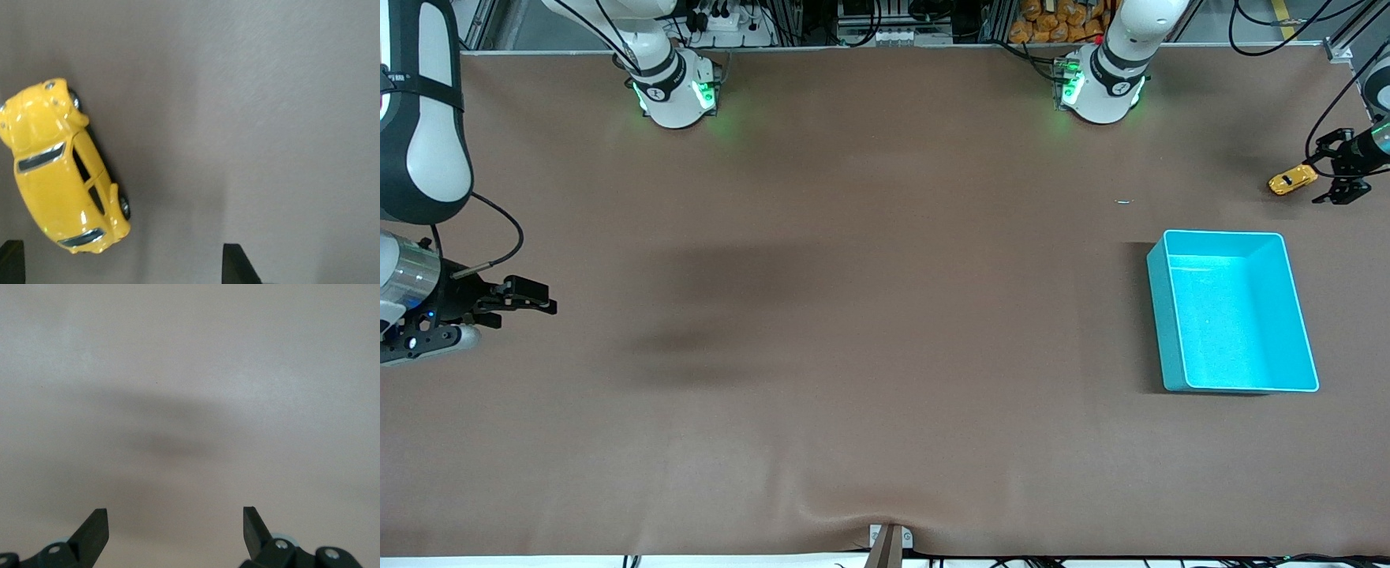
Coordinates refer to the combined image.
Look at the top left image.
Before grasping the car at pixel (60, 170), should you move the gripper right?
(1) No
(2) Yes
1

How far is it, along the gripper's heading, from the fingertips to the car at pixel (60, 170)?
11 mm

